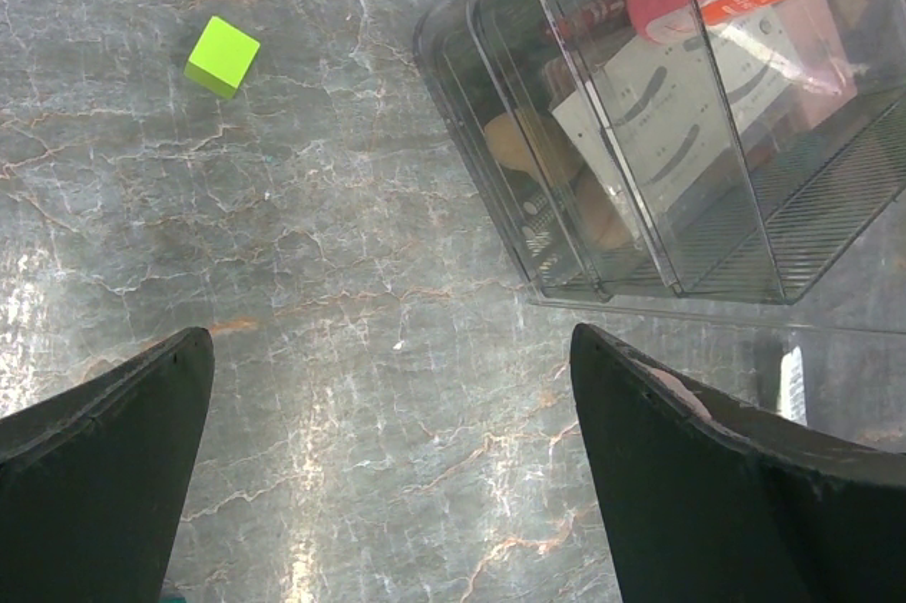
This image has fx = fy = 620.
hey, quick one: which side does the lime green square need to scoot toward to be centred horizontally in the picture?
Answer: Right
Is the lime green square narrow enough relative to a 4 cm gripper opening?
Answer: Yes
